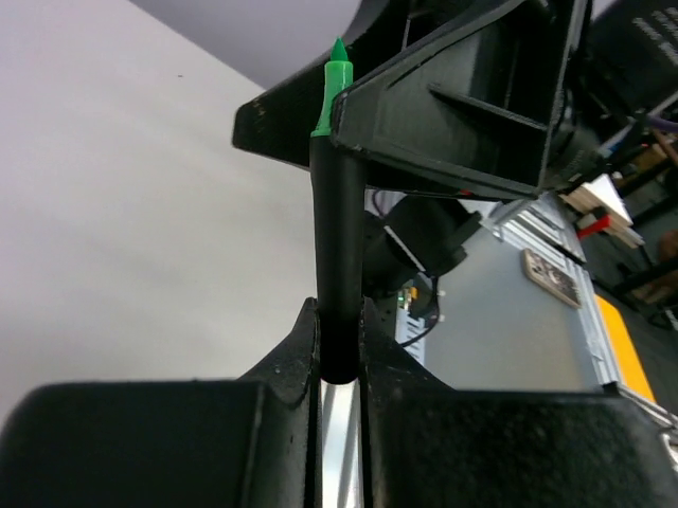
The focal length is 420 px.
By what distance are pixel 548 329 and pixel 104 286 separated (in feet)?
2.144

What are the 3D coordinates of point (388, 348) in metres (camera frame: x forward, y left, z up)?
(0.103, -0.011, -0.023)

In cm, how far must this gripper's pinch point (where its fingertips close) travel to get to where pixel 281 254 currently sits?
31.7

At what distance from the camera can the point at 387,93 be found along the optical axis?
10.6 cm

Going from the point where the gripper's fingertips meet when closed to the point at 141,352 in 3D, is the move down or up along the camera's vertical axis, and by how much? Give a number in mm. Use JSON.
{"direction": "down", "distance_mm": 58}

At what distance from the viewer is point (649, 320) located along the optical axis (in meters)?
3.436

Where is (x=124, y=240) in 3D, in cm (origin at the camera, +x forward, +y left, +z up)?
(36.6, 19.6, 1.3)

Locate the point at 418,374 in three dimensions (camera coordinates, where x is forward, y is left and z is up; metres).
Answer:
(0.087, -0.015, -0.025)

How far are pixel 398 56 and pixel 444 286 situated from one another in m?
0.512

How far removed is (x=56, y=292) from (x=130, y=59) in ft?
1.055

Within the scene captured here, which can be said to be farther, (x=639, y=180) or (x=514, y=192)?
(x=639, y=180)

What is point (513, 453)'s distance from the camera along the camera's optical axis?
0.102 feet

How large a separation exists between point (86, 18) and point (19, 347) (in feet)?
1.357

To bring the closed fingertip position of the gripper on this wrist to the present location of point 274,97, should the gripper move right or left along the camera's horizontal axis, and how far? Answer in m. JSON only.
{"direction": "left", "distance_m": 0.023}

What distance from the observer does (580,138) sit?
0.215m

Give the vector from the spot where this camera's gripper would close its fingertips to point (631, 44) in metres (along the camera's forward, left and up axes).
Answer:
(0.039, -0.134, 0.116)

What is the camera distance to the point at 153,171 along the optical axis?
0.423 m

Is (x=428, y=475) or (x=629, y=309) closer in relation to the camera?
(x=428, y=475)

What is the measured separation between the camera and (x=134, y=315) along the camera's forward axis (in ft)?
1.103

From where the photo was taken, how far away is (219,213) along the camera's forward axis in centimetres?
44.3

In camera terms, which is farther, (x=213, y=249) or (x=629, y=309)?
(x=629, y=309)

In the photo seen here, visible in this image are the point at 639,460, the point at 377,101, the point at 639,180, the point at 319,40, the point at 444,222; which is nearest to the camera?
the point at 639,460

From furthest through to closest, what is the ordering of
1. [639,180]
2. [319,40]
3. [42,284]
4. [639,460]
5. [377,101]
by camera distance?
[639,180]
[319,40]
[42,284]
[377,101]
[639,460]

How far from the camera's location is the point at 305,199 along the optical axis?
532mm

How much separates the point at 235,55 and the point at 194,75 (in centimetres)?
13.3

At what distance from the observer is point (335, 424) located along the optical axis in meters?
0.382

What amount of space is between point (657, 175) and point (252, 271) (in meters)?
4.634
